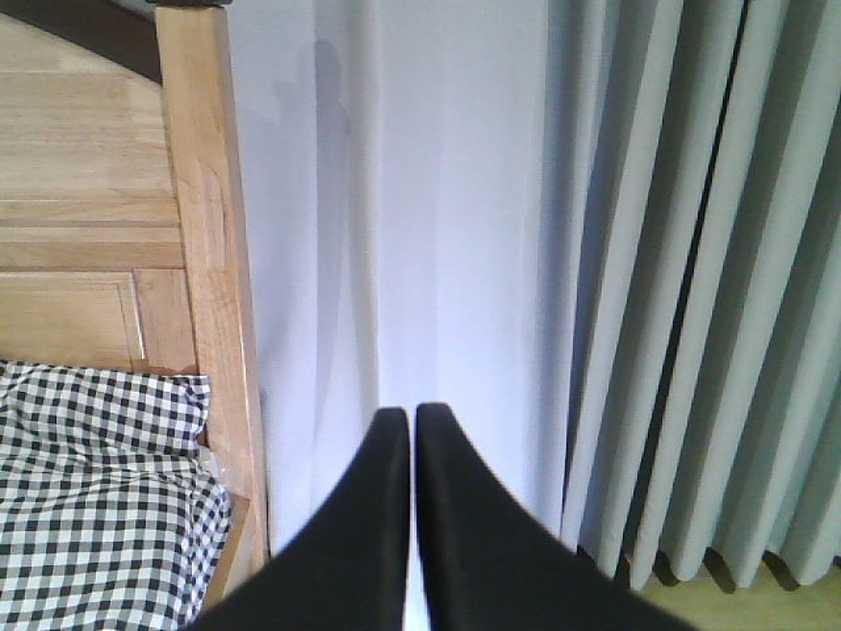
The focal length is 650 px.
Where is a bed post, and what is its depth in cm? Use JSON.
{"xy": [191, 32], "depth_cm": 68.3}
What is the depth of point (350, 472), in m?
0.093
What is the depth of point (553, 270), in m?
1.012
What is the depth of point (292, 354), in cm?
94.7
